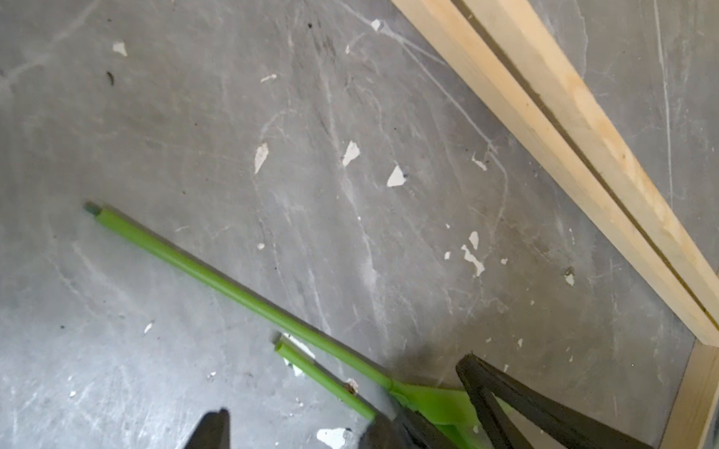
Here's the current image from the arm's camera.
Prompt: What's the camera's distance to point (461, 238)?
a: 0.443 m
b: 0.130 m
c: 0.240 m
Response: c

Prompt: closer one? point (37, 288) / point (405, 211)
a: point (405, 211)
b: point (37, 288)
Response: b

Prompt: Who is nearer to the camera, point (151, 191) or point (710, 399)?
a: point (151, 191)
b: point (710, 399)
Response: a

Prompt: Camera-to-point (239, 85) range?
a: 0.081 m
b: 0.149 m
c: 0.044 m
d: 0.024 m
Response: b

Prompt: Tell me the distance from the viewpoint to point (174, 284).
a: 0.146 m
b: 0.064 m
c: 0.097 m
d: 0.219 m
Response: a

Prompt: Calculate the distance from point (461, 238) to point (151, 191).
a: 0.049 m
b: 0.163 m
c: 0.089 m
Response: b

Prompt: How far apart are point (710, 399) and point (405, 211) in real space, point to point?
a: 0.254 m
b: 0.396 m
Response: b

